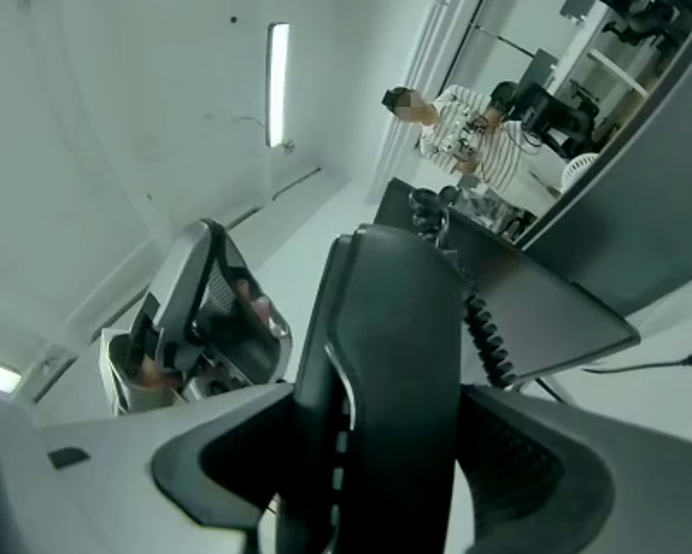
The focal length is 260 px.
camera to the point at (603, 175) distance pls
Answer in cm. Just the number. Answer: 20.8
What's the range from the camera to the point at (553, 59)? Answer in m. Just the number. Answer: 1.579
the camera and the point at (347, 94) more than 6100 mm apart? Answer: Nope
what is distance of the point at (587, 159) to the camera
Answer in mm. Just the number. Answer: 403
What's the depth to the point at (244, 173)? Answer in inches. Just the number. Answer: 128.2
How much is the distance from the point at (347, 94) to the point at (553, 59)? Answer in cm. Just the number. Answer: 260.9
